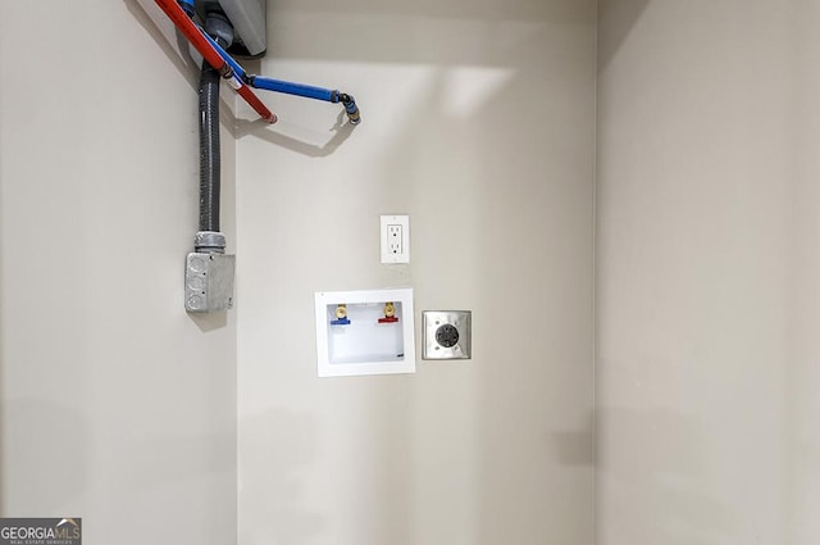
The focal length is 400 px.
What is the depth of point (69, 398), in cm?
53.7
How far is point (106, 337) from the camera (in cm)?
59.0
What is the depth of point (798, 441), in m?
0.564
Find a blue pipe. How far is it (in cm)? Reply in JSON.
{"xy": [290, 85], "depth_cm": 86.7}
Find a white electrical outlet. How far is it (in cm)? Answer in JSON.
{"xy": [395, 239], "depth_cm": 98.1}
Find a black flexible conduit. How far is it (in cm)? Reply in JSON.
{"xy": [209, 149], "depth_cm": 78.5}
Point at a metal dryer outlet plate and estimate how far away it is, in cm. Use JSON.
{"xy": [447, 335], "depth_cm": 99.5}
